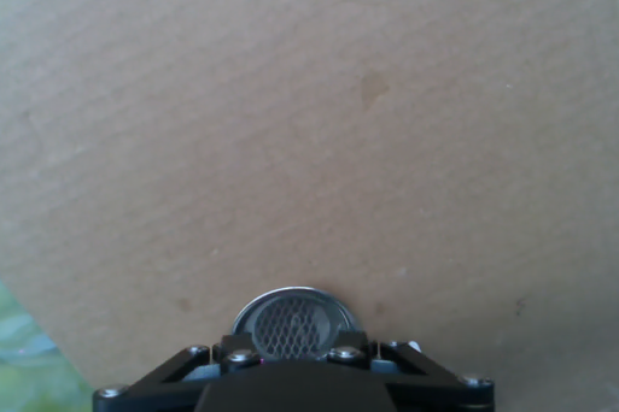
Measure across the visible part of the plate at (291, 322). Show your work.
Physical size ≈ 5.6 cm
Edge pixels: (234, 325), (354, 320)
Size in the image = √((354 - 234)² + (325 - 320)²) = 120 px
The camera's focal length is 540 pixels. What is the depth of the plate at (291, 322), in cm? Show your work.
Distance = focal length · physical size / size in the image = 540 · 5.6 / 120 = 25.2 cm
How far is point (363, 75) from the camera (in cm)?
21.8
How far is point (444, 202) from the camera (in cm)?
24.5
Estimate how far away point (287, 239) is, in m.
0.246
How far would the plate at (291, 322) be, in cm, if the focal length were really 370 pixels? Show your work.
Distance = focal length · physical size / size in the image = 370 · 5.6 / 120 = 17.3 cm
